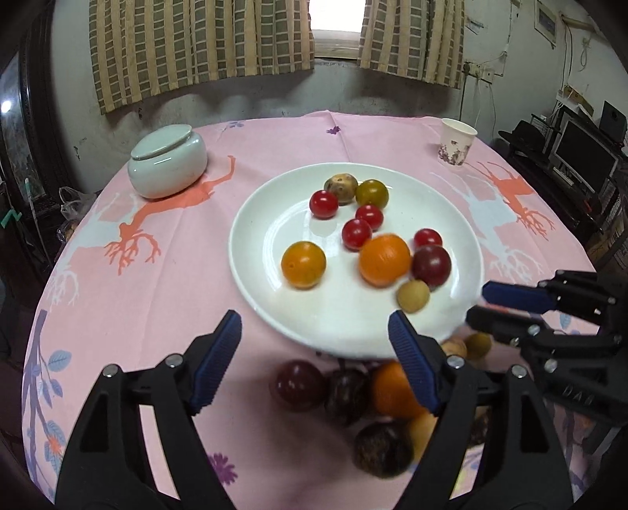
Q1. xyz of the paper cup relative to the camera, in centimeters, axes x forward, y left, z up.
A1. (34.5, -25.6, 18.4)

Q2. Tell me the coordinates of the pale lidded ceramic jar in the camera's frame of reference, where the axes are x forward, y left, z up, in centimeters.
A2. (28.2, 20.8, 11.9)

Q3. What is the 3D position of the dark red plum relative to the camera, given as x, y, z in centimeters with axes x forward, y left, z up?
A3. (18.8, -10.0, -1.4)

